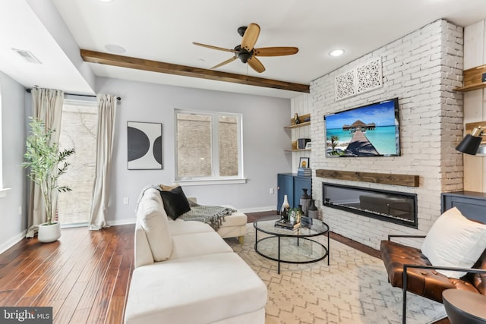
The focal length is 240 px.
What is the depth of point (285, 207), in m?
3.047
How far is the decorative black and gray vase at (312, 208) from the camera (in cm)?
427.7
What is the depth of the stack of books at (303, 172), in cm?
471.1
